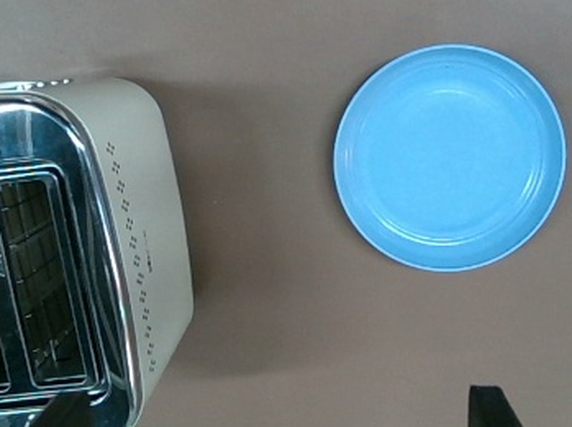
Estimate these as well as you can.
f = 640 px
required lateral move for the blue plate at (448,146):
right
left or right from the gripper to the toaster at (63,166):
left
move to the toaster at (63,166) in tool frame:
15.0 cm left; 3.9 cm up; 22.7 cm forward
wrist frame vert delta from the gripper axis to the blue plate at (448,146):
4.0 cm up
